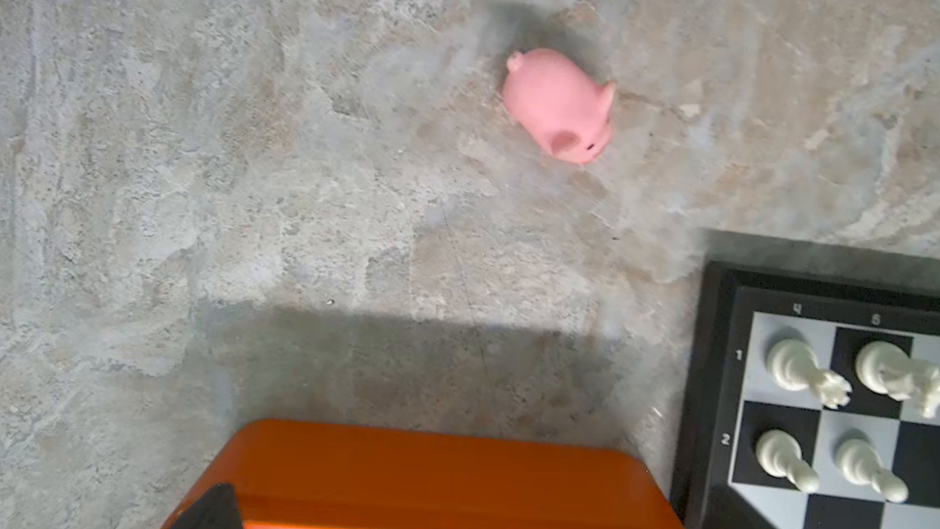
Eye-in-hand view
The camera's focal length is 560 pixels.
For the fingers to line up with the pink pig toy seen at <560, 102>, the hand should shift 3.5 cm right.
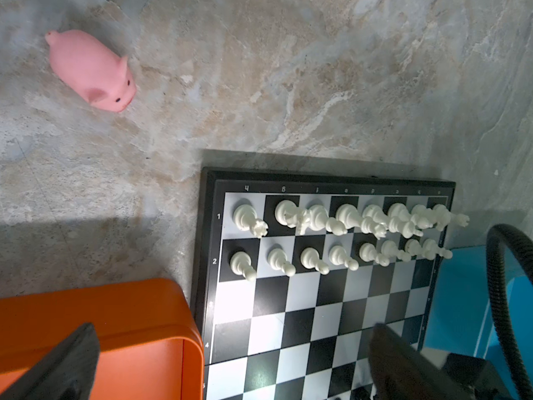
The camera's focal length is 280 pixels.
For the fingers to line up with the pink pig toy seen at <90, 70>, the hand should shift 7.4 cm left.
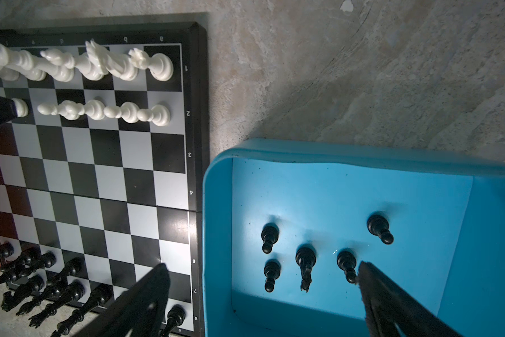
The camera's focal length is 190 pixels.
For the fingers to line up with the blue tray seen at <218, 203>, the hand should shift 3.0 cm left.
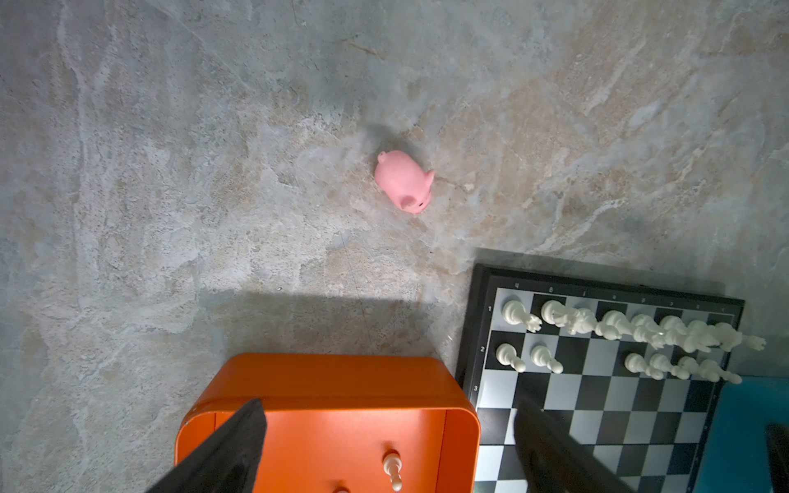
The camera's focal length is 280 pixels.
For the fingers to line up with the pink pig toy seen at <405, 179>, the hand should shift 1.3 cm right.
